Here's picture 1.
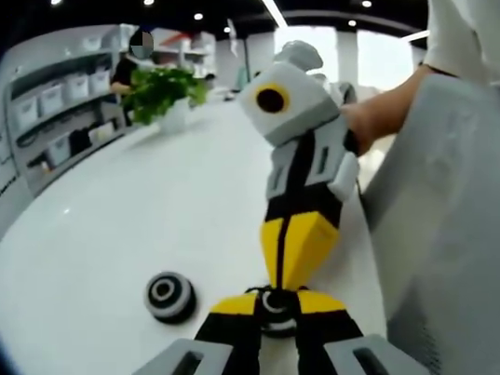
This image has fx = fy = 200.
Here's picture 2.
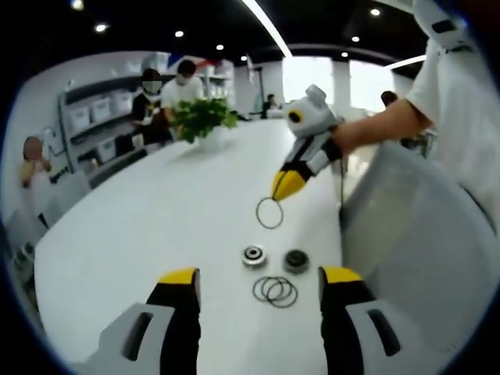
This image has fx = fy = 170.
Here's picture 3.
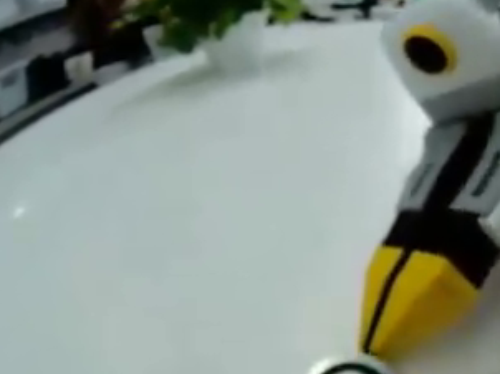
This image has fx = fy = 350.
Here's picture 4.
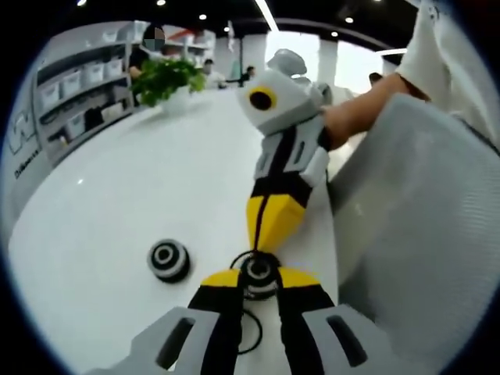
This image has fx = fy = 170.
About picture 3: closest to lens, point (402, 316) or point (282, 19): Point (402, 316)
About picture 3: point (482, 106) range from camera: 140 mm
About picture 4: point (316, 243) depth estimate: 171 mm
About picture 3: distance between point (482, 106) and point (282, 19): 679 mm
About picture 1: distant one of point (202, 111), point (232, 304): Point (202, 111)
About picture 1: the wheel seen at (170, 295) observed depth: 121 mm
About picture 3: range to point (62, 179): 424 mm
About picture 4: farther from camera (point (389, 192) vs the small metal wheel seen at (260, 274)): Point (389, 192)
